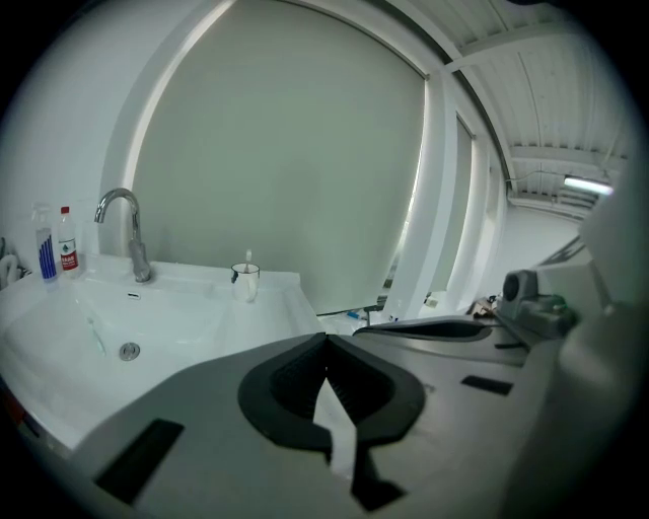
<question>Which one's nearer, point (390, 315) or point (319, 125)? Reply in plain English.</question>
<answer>Between point (390, 315) and point (319, 125), the one closer to the camera is point (319, 125).</answer>
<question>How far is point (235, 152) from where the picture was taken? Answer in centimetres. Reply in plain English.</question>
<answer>The camera depth at point (235, 152) is 49.2 cm.</answer>
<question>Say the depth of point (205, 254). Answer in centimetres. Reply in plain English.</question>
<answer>Point (205, 254) lies at roughly 55.1 cm from the camera.</answer>
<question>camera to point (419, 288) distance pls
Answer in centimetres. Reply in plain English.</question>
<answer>Measured from the camera, point (419, 288) is 94.3 cm away.</answer>
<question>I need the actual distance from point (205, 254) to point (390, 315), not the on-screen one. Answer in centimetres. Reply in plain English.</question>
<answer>Point (205, 254) and point (390, 315) sit about 117.7 cm from each other.</answer>
